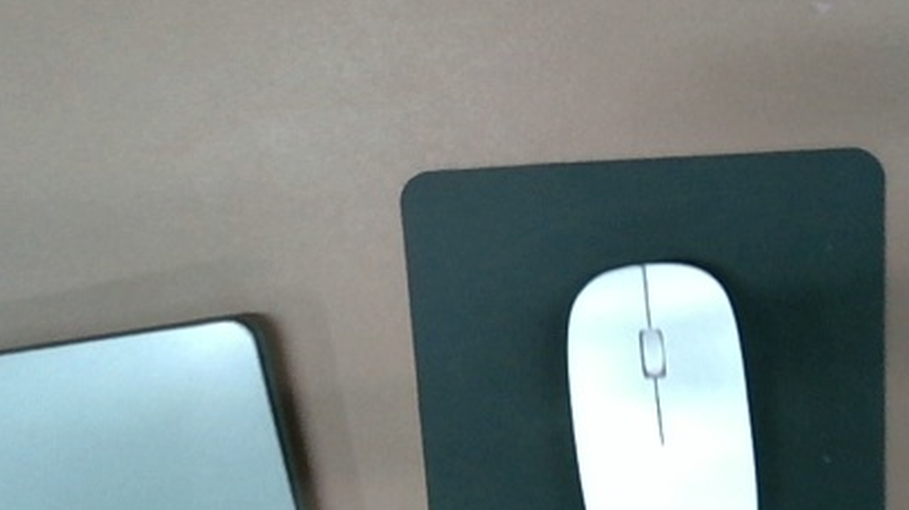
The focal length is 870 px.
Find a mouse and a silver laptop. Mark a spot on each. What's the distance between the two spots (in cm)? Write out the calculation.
Mouse: at (662, 424), depth ≈ 28.3 cm
Silver laptop: at (18, 488), depth ≈ 32.8 cm
Gap across the image ≈ 24.4 cm
Depth gap = 32.8 - 28.3 = 4.5 cm
Distance = √(gap across the image² + depth gap²) = √(24.4² + 4.5²) = 24.8 cm
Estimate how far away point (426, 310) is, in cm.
30.7
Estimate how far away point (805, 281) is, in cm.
29.0
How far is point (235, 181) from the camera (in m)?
0.31
